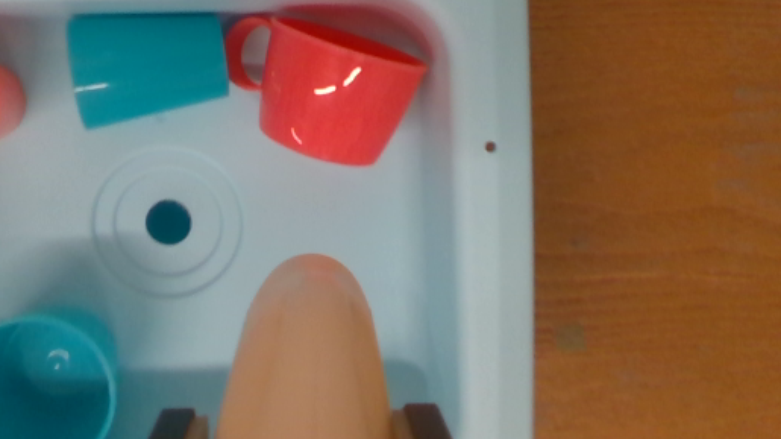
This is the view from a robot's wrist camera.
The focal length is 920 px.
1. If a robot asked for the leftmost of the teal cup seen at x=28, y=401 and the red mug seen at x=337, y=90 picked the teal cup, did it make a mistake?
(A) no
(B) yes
(A) no
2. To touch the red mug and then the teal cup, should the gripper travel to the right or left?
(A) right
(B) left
(B) left
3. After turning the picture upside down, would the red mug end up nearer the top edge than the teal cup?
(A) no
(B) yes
(A) no
